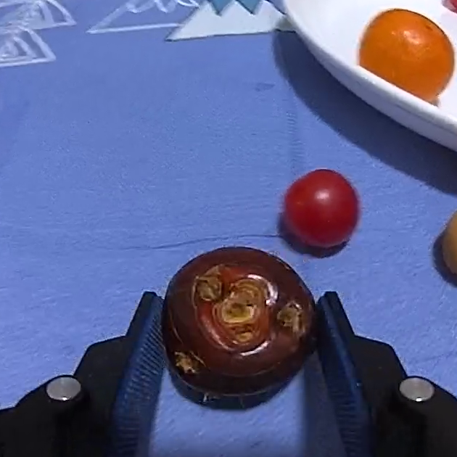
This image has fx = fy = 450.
Could you tell me the width of the red cherry tomato, in inches? Digits only.
Answer: 1.1
Estimate the distance from the camera to the blue tablecloth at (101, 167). Report lengths in inches. Digits only.
Answer: 7.6
Distance of the white plate from the lens, in inches? Digits only.
Answer: 10.2
